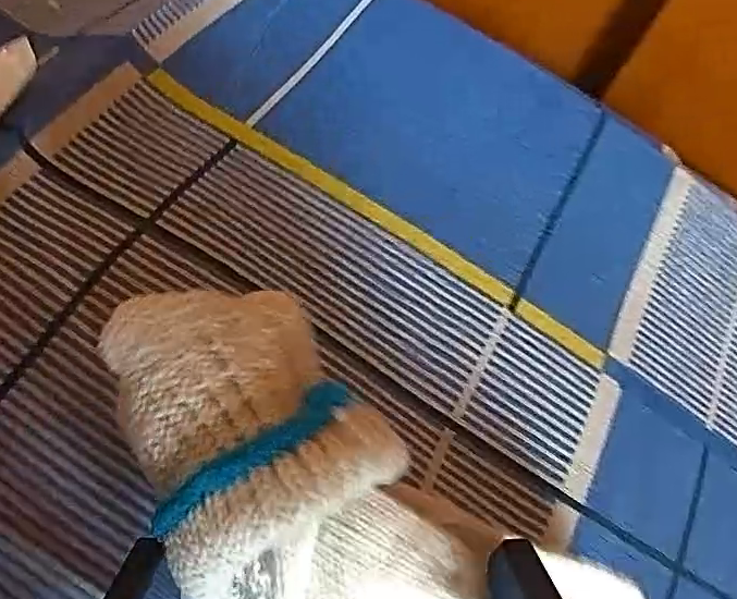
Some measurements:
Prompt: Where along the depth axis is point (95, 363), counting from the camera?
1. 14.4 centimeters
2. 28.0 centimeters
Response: 1. 14.4 centimeters

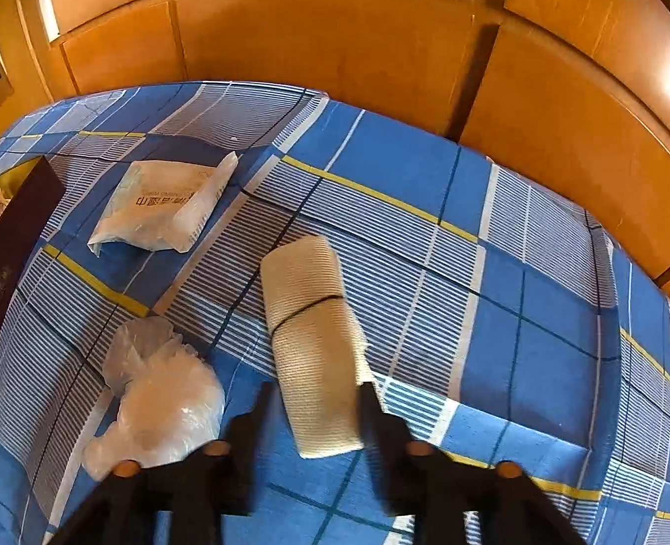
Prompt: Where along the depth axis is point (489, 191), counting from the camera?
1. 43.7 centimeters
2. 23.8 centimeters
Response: 2. 23.8 centimeters

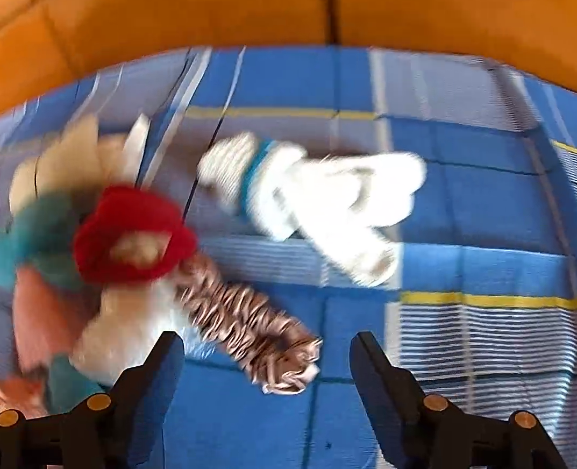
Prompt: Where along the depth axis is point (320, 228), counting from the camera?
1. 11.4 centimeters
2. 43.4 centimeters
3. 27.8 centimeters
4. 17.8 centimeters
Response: 4. 17.8 centimeters

